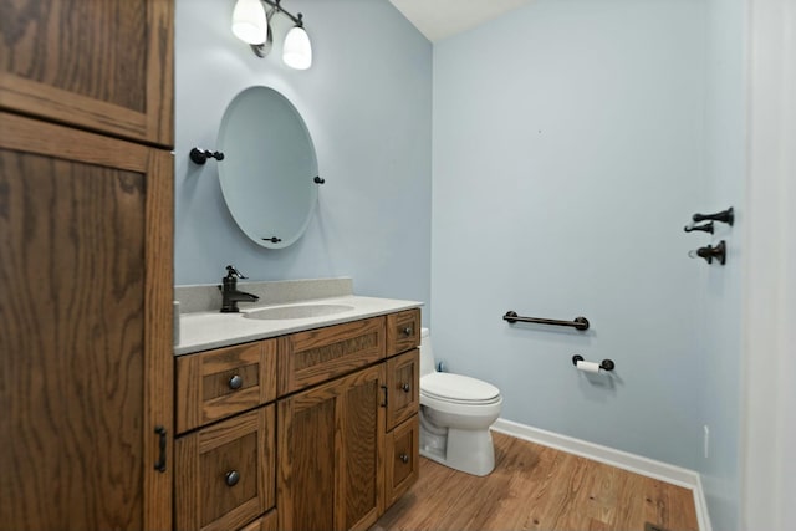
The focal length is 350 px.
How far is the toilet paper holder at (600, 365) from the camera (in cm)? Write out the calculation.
Edges: (571, 360), (614, 365)
Real size ≈ 24.4 cm
Size in pixels = √((614 - 571)² + (365 - 360)²) = 43 px
Distance = focal length × real size / size in pixels = 350 × 24.4 / 43 = 198.6 cm
